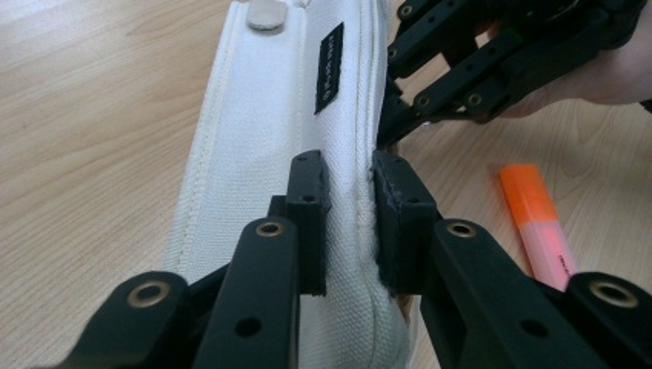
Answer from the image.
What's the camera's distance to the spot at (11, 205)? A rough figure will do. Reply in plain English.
The spot at (11, 205) is at a depth of 0.16 meters.

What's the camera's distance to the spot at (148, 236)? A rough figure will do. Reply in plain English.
The spot at (148, 236) is at a depth of 0.16 meters.

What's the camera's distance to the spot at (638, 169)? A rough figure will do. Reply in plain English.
The spot at (638, 169) is at a depth of 0.26 meters.

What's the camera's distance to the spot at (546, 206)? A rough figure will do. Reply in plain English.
The spot at (546, 206) is at a depth of 0.20 meters.

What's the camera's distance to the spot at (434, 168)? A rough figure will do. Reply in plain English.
The spot at (434, 168) is at a depth of 0.22 meters.

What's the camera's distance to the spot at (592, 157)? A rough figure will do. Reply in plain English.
The spot at (592, 157) is at a depth of 0.26 meters.

